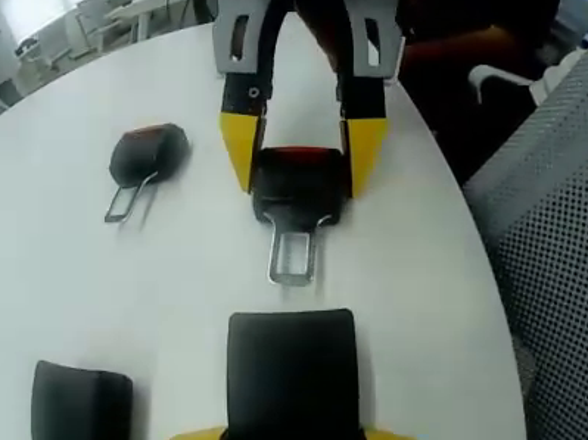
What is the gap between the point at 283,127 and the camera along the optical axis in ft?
0.789

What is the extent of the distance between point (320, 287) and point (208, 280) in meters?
0.060

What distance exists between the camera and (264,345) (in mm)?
115

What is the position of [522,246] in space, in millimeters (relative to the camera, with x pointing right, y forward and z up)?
(142, 157, -9)

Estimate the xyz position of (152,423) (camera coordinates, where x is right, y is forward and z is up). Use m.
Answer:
(-0.069, 0.115, -0.094)

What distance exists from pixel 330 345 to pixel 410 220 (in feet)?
0.328

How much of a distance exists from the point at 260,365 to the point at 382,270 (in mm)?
83

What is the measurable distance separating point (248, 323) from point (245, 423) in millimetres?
41

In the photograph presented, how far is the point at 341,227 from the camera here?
178 millimetres

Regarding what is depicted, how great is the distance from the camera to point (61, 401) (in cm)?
9.3

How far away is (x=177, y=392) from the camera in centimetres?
12.5

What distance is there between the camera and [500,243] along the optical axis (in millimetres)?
174

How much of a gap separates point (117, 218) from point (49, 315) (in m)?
0.082

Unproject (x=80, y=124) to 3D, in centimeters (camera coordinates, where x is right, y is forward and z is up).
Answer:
(-25.0, 29.9, 12.8)

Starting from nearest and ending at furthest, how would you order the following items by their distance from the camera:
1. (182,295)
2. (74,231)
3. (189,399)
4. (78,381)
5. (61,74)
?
(78,381) < (189,399) < (182,295) < (74,231) < (61,74)

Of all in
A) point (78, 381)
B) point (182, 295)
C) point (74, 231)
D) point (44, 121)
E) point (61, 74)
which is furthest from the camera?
point (61, 74)

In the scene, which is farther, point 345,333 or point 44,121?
point 44,121

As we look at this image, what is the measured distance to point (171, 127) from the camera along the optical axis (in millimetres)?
216

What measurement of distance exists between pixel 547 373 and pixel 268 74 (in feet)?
0.779

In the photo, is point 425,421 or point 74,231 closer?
point 425,421

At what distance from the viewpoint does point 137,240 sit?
7.17 inches

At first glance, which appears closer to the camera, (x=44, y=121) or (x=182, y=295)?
(x=182, y=295)

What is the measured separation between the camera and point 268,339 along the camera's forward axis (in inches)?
4.57
